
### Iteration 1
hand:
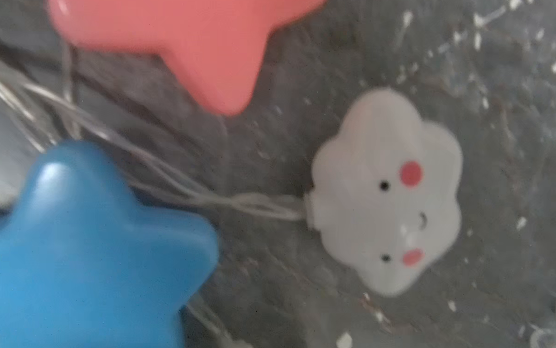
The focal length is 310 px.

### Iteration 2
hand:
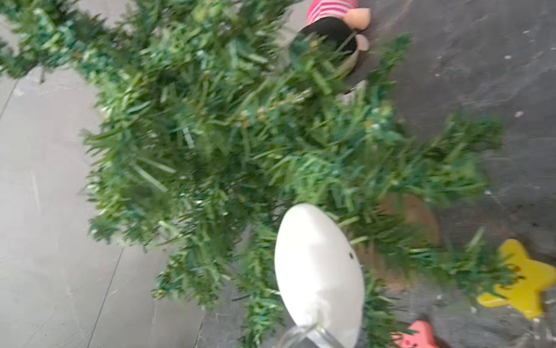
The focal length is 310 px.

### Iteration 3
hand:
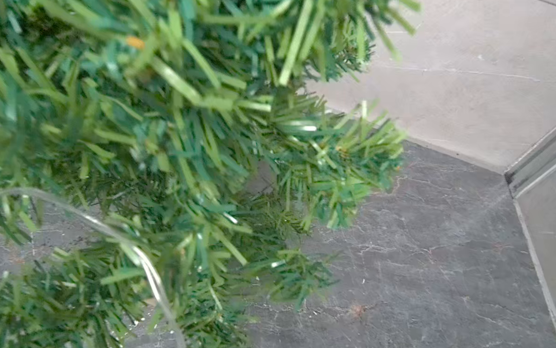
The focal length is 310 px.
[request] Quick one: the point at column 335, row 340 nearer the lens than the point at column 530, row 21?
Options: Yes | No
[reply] Yes
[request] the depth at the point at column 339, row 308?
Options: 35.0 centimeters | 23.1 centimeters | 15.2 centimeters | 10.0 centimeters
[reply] 35.0 centimeters
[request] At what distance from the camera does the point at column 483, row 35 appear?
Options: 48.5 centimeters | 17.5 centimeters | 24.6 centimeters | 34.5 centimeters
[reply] 48.5 centimeters
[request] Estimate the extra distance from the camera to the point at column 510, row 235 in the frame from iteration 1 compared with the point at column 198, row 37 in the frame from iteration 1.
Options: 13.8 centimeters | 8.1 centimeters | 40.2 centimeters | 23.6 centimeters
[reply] 8.1 centimeters
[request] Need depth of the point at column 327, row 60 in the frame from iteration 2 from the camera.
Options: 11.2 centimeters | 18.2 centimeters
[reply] 18.2 centimeters
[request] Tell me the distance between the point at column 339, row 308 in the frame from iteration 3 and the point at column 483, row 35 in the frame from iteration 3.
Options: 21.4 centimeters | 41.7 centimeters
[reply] 41.7 centimeters
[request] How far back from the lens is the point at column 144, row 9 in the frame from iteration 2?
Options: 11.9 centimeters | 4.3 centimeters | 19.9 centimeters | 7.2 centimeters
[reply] 19.9 centimeters
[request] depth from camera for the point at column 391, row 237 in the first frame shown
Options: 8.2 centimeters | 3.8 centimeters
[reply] 8.2 centimeters
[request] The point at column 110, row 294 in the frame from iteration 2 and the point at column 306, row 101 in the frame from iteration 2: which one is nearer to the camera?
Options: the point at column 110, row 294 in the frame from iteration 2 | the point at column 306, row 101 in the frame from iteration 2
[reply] the point at column 306, row 101 in the frame from iteration 2
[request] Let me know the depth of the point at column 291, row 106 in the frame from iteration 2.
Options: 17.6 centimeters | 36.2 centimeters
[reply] 17.6 centimeters
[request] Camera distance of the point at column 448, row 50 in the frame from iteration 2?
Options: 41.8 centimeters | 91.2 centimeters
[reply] 41.8 centimeters
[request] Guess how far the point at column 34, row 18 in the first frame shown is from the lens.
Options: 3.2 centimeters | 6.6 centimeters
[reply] 6.6 centimeters
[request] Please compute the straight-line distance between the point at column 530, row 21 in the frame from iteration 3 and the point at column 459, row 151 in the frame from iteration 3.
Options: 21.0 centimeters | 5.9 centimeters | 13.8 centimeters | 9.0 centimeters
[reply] 21.0 centimeters
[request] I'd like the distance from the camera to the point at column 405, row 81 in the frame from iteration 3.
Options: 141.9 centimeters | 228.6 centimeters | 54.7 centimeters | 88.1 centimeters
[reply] 54.7 centimeters
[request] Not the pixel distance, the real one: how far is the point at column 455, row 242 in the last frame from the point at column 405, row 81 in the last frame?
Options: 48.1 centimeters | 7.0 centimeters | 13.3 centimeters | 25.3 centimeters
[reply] 25.3 centimeters
